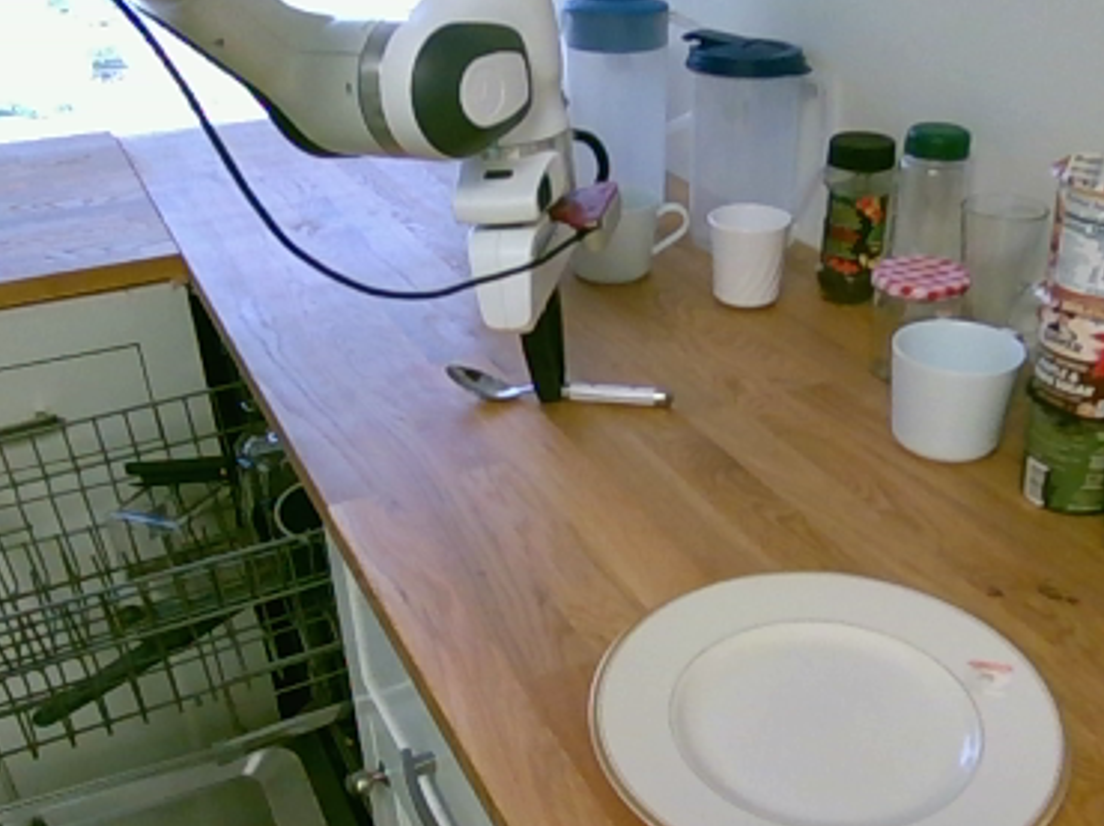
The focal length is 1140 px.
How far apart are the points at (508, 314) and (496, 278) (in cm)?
2.7
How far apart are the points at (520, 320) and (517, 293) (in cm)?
2.0
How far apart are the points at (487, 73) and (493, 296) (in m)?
0.16
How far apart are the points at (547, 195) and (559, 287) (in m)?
0.13
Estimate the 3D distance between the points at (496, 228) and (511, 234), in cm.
1.4
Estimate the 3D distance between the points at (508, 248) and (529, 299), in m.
0.04
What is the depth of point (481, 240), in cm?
82.6
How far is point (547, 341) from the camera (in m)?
0.92
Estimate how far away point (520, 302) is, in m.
0.84
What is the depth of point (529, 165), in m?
0.84
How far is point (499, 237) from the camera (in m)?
0.82
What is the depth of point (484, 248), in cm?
82.5
